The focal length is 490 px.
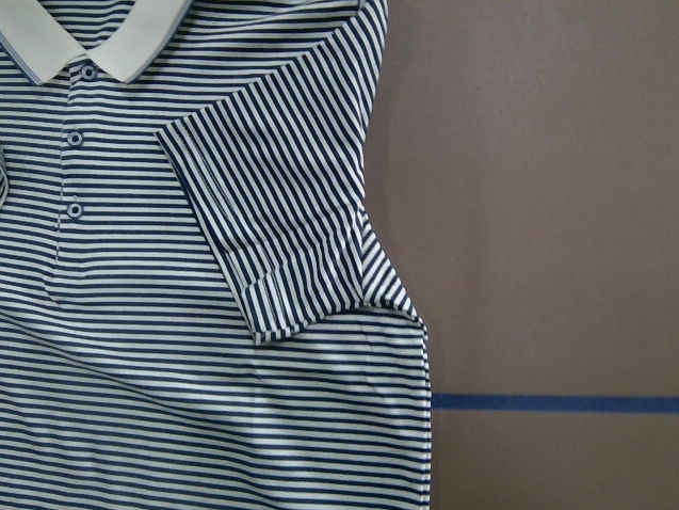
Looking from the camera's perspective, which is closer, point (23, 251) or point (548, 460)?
point (548, 460)

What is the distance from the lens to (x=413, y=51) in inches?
12.93

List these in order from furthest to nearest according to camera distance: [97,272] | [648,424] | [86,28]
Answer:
1. [86,28]
2. [97,272]
3. [648,424]

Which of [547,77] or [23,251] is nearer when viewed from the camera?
[547,77]

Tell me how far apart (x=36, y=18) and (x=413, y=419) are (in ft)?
1.25

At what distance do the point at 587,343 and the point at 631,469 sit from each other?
0.08m

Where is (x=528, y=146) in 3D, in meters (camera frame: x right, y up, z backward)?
(0.119, 0.069, -0.311)

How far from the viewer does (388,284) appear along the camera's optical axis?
307 millimetres

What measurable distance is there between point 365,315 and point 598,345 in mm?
141

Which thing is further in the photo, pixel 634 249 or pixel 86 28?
pixel 86 28

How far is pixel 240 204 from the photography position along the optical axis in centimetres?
33.1

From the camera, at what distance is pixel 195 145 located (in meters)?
0.34

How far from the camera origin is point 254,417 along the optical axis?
0.31m

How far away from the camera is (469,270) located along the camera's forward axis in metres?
0.31

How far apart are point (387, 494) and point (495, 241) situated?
16.7 cm

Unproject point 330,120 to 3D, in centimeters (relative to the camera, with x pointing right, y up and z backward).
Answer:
(-0.6, 8.8, -32.2)

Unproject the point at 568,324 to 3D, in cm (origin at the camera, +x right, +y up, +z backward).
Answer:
(13.9, -4.2, -29.9)

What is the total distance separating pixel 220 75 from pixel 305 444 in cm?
25.3

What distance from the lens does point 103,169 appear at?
343mm

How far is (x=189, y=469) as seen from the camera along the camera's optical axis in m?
0.32

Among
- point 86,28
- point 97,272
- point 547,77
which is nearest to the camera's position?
point 547,77

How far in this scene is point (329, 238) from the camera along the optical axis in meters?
0.31

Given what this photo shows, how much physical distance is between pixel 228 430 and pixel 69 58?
0.28 m
